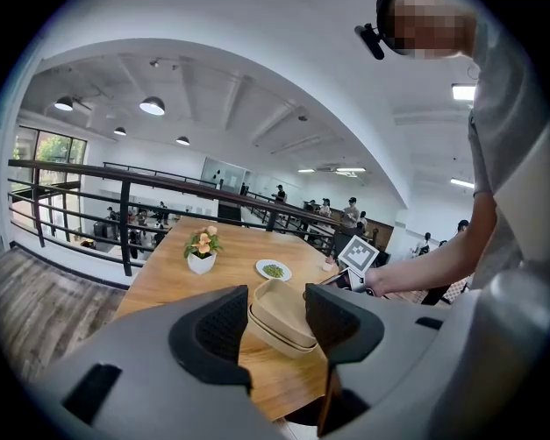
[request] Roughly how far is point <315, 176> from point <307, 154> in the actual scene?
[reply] Roughly 1.01 meters.
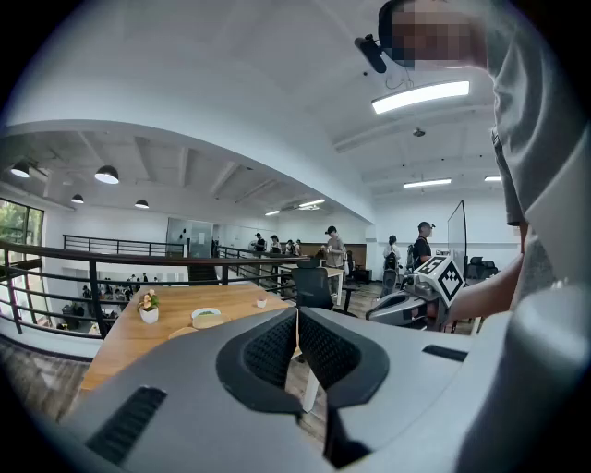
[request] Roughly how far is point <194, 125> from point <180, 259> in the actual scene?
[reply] Roughly 1.37 meters.
